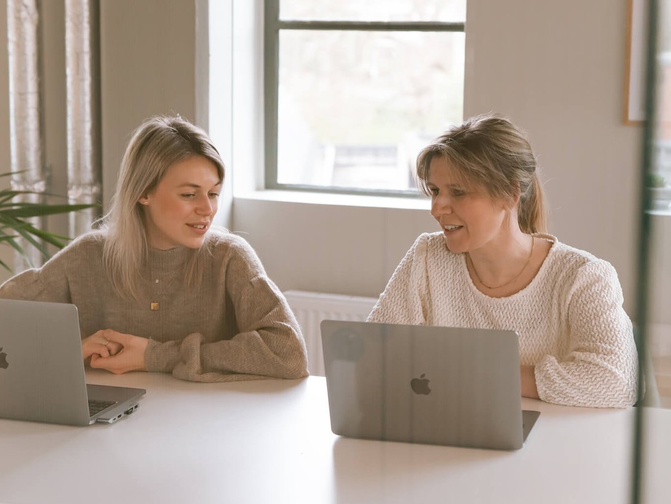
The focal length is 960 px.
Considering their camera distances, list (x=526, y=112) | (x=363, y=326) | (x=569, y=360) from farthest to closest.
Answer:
(x=526, y=112)
(x=569, y=360)
(x=363, y=326)

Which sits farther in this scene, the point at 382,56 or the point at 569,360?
the point at 382,56

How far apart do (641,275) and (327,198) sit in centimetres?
235

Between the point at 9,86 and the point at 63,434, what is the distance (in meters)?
1.50

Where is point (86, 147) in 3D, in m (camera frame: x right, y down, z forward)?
(-0.64, -0.27, 2.45)

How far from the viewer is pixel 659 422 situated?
26cm

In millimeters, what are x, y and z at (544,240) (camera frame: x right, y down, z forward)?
(344, -20, 1608)

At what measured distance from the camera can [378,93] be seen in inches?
102

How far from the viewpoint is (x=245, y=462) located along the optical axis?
3.88 ft

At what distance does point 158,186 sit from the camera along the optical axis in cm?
172

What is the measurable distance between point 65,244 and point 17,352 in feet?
3.59

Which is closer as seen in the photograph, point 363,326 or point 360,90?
point 363,326

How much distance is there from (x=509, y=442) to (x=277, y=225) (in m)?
1.43

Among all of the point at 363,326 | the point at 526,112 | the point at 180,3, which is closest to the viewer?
the point at 363,326

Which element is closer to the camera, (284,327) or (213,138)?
(284,327)

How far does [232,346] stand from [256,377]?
62 millimetres

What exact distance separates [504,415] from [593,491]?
0.47 feet

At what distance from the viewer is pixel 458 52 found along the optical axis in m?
2.51

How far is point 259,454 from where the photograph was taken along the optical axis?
1211 mm

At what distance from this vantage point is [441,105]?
2.54m

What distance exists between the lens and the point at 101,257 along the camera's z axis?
1731 mm

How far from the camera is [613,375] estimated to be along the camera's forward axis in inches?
54.8

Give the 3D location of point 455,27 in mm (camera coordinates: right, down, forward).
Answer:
(309, -578, 2491)
